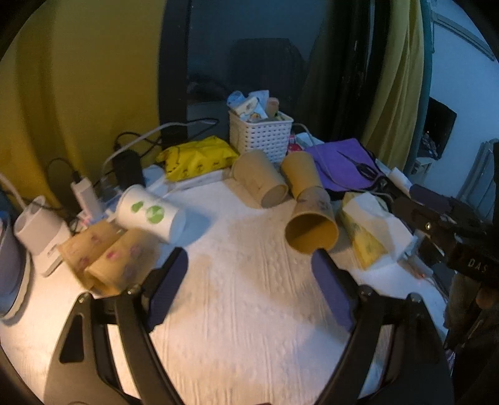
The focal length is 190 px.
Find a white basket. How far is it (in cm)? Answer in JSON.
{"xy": [269, 137], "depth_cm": 33.5}
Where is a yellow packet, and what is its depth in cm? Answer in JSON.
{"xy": [196, 158], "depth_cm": 31.2}
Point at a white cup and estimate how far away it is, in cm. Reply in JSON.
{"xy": [139, 208], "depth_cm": 21.8}
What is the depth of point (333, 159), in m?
0.402
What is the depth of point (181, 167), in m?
0.299
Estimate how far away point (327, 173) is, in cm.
36.8
